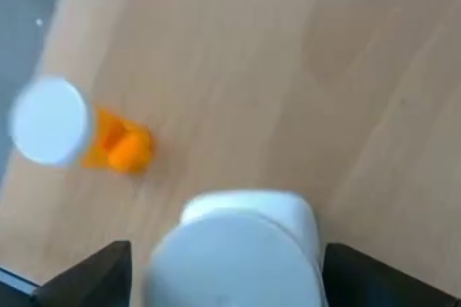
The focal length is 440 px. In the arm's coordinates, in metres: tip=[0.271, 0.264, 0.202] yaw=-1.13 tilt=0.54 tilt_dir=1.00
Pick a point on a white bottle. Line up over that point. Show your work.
White bottle: at (235, 298)
Spot straight below the gripper: (237, 264)
Error right in the picture ~ 0.004 m
Error up in the picture ~ -0.005 m
Picture right, in the arm's axes = (cos(yaw), sin(yaw)) = (cos(-1.13), sin(-1.13)) = (0.427, -0.904)
Picture up, in the arm's axes = (-sin(yaw), cos(yaw)) = (0.904, 0.427)
Move = error right * picture right + error up * picture up = 0.004 * (0.427, -0.904) + (-0.005) * (0.904, 0.427) = (-0.003, -0.006) m
New position = tip + move = (0.271, 0.264) + (-0.003, -0.006) = (0.268, 0.258) m
Length of the move = sqrt((-0.003)**2 + (-0.006)**2) = 0.007 m
Lined up before the move (within 0.02 m)? 0.007 < 0.02, so yes
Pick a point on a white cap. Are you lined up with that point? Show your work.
White cap: at (70, 128)
Spot straight below the gripper: (237, 264)
Error right in the picture ~ -0.051 m
Error up in the picture ~ 0.039 m
Picture right, in the arm's axes = (cos(yaw), sin(yaw)) = (cos(-1.13), sin(-1.13)) = (0.427, -0.904)
Picture up, in the arm's axes = (-sin(yaw), cos(yaw)) = (0.904, 0.427)
Move = error right * picture right + error up * picture up = -0.051 * (0.427, -0.904) + 0.039 * (0.904, 0.427) = (0.013, 0.063) m
New position = tip + move = (0.271, 0.264) + (0.013, 0.063) = (0.284, 0.327) m
Length of the move = sqrt(0.013**2 + 0.063**2) = 0.064 m
Lined up (within 0.02 m)? 0.064 >= 0.02, so no
